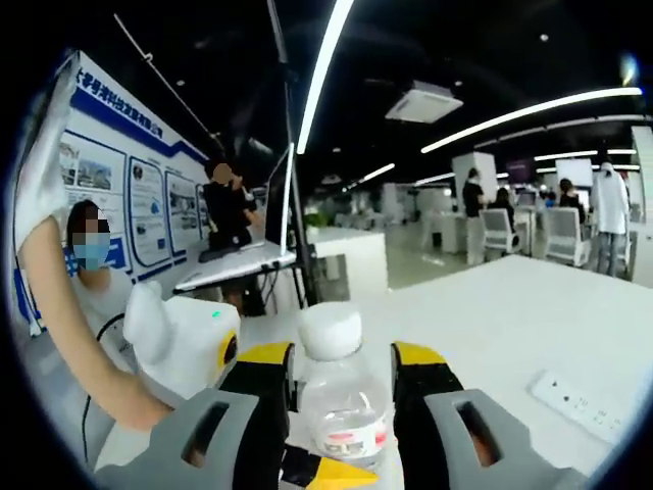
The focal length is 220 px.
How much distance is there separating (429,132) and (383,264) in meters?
3.644

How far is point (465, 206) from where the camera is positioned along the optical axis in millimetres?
2837

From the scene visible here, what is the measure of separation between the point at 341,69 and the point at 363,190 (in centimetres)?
314.9

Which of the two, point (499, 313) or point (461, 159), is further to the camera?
point (461, 159)

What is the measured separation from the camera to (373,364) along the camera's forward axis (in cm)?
29.0

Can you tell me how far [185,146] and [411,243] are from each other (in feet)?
15.484

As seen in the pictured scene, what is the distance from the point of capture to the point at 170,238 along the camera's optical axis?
203.1 centimetres

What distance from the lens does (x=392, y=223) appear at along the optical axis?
493.4 cm

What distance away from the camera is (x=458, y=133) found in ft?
11.547

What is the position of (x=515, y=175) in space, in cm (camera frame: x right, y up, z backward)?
(275.2, 115.8, -236.9)

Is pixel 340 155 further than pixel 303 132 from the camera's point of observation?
Yes

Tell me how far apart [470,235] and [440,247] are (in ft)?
4.732

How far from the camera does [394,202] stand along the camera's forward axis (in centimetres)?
490.9

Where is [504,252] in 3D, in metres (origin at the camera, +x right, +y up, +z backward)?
(2.130, -0.043, -2.183)

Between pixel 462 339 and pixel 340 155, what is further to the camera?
pixel 340 155

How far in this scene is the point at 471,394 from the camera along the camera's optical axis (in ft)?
0.170

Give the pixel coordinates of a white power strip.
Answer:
(578, 404)

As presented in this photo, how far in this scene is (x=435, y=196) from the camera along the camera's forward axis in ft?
14.800
